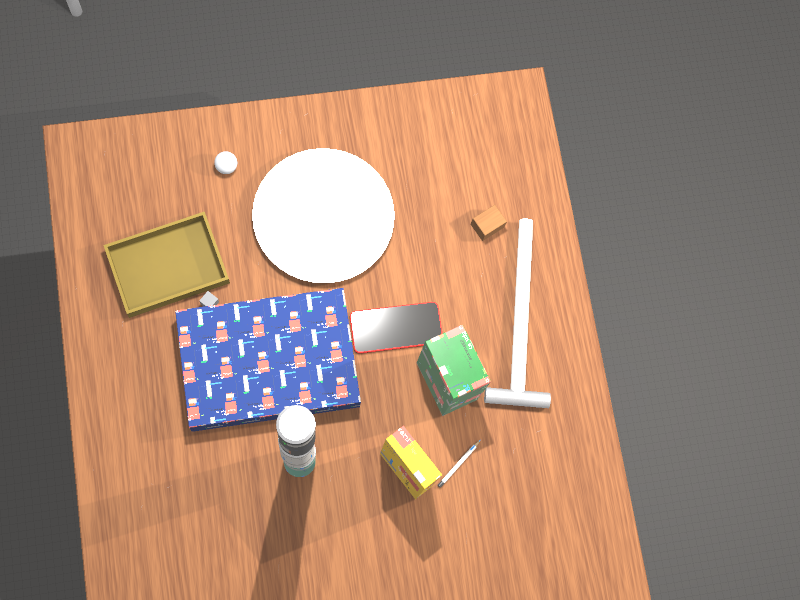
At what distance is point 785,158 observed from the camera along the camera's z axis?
3.057 metres

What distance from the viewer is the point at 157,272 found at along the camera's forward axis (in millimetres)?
2086

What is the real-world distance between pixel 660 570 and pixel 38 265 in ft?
5.288

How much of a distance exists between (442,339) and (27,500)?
1264 mm

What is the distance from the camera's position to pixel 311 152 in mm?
2145

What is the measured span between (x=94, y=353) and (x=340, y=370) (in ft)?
1.375

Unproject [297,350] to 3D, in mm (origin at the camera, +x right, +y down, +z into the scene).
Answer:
(-171, 84, 2020)

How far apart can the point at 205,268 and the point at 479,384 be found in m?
0.532

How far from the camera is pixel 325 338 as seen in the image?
2.028 m

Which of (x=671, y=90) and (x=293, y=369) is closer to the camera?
(x=293, y=369)

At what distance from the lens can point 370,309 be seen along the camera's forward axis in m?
2.090

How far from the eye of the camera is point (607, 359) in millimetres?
2892

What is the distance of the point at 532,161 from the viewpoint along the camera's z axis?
7.183ft

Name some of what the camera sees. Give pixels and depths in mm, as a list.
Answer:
- block (488, 222): 2117 mm
- plate (323, 215): 2132 mm

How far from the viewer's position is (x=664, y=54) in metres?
3.107

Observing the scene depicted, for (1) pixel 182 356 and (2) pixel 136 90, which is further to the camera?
(2) pixel 136 90

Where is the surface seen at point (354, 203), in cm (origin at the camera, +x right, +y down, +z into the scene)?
(-8.0, -17.1, 214.1)

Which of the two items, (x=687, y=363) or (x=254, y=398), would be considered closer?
(x=254, y=398)
